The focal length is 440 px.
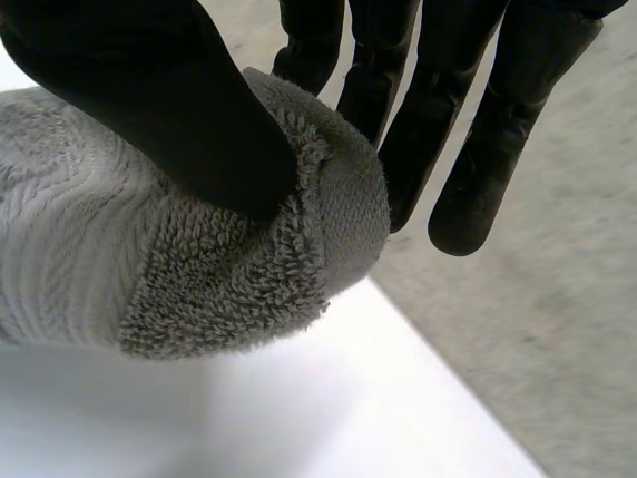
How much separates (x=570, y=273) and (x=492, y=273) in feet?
0.287

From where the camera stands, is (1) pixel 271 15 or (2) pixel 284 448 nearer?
(2) pixel 284 448

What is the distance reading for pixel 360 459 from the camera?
36.2 centimetres

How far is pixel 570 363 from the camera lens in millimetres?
522

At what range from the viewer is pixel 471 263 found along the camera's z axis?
0.569 meters

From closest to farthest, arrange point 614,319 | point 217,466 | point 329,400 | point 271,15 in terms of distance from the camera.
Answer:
point 217,466 < point 329,400 < point 614,319 < point 271,15

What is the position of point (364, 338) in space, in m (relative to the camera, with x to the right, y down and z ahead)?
(0.054, 0.115, 0.510)

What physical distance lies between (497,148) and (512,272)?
47.5 cm

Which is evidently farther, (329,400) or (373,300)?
(373,300)

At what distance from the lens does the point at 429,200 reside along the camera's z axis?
59.0 cm

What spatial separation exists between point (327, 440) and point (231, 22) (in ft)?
2.156

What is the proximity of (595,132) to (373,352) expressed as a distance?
35.1 centimetres

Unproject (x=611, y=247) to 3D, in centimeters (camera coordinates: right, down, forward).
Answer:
(33.2, 1.0, 49.0)

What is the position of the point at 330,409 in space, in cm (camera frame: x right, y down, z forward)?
(1.0, 15.0, 38.5)

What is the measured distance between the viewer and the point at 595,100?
484mm

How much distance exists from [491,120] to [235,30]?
0.703m

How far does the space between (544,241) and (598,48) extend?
0.722ft

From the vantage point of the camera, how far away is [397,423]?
0.426 m

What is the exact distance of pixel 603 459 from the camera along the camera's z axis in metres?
0.513

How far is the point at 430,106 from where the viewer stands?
0.131 m

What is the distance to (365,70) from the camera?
0.471 ft

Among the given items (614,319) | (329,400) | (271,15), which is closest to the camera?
(329,400)

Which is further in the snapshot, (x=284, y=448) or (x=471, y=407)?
(x=471, y=407)
